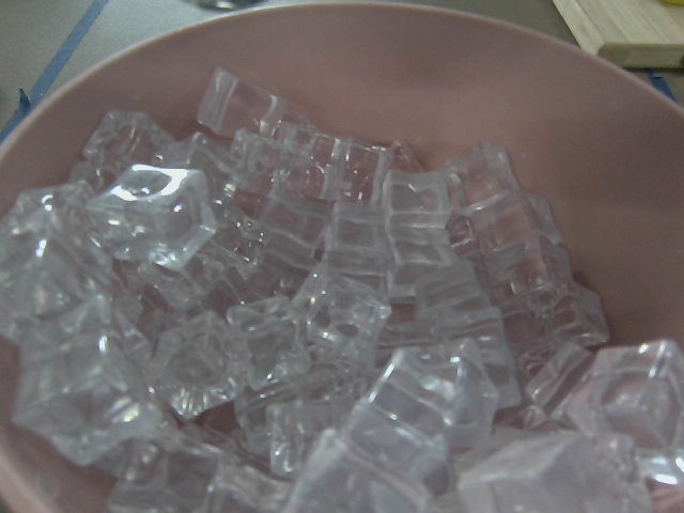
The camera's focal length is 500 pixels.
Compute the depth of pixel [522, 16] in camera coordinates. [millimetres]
It's roughly 378 millimetres from the lens.

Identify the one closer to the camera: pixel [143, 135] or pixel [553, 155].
Pixel [143, 135] is nearer.

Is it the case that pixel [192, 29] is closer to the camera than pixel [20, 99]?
Yes.

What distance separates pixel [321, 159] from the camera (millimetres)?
199 millimetres, roughly.

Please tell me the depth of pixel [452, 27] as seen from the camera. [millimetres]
I'd estimate 202 millimetres.

